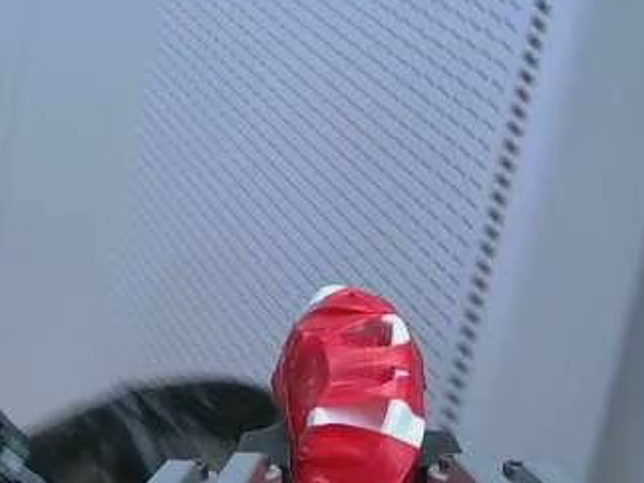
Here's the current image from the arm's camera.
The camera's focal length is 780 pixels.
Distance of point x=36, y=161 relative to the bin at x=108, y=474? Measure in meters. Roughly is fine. 0.79 m
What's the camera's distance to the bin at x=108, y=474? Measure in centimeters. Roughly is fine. 54 cm
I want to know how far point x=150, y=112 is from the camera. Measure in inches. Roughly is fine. 37 in
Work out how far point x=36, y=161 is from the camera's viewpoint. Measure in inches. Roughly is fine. 48 in
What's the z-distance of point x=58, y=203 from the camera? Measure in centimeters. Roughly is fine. 116 cm
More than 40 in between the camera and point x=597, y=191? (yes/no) no
